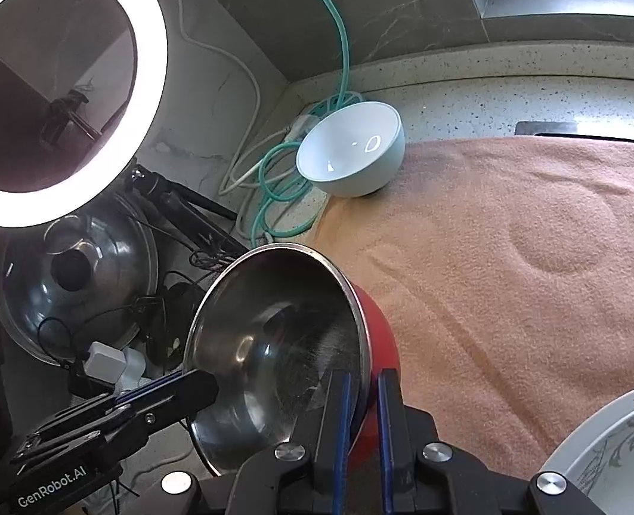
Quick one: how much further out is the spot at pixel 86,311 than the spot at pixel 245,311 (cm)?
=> 31.8 cm
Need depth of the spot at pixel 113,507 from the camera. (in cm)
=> 41.5 cm
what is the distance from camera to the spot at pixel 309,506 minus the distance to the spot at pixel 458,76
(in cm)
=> -36.8 cm
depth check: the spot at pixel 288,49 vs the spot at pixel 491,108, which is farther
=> The spot at pixel 288,49
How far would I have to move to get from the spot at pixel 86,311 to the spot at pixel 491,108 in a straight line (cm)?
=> 63.7 cm
